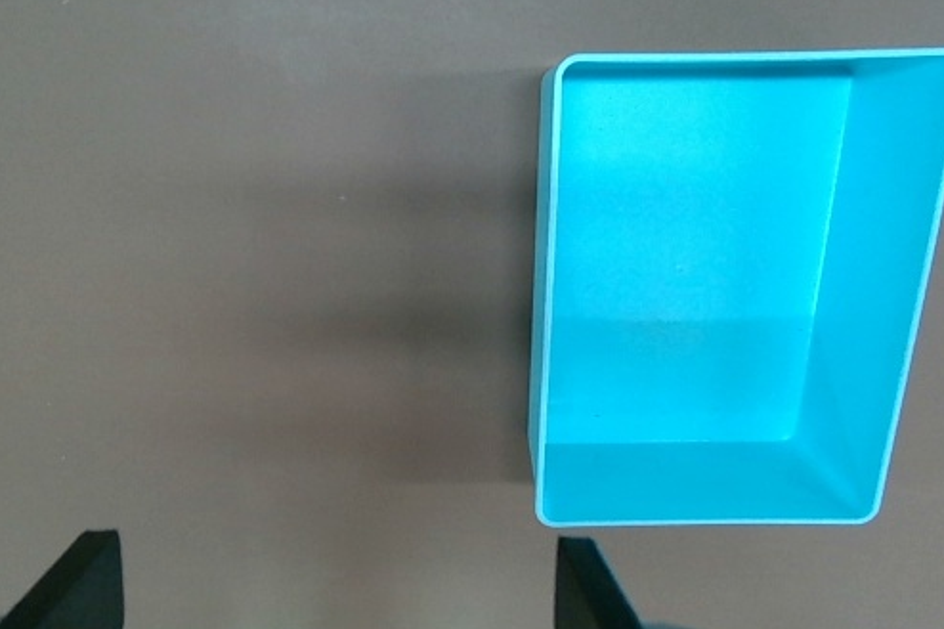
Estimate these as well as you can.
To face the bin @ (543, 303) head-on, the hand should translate 112 mm to the right and 11 mm up.
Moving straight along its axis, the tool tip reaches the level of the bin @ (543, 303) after 324 mm.
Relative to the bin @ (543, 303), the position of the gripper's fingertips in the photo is lower.
